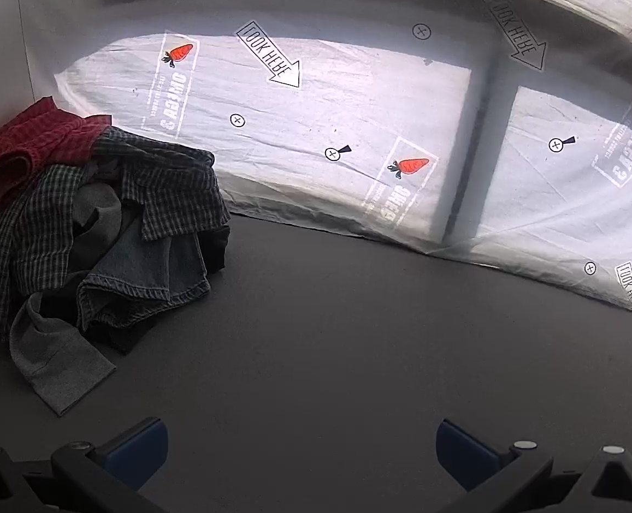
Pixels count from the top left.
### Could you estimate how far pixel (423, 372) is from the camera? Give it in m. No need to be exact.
Estimated at 0.49 m.

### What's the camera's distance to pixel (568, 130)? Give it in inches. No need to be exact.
Approximately 23 in.

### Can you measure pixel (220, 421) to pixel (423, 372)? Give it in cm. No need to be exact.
That's roughly 26 cm.

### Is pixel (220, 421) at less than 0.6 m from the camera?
yes

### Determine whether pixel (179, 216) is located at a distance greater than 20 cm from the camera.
yes

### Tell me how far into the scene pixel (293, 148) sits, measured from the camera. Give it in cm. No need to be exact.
Roughly 74 cm.

